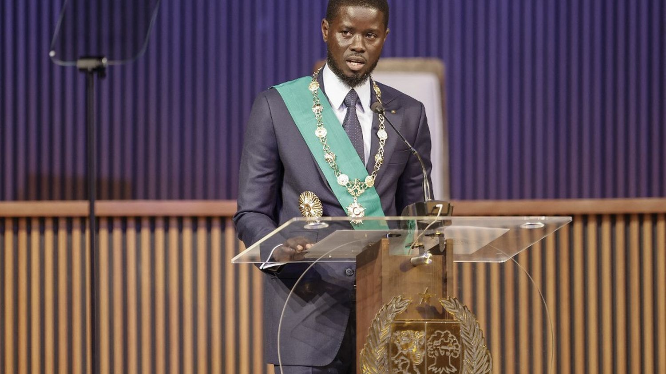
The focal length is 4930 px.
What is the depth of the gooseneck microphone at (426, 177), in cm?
1167.2
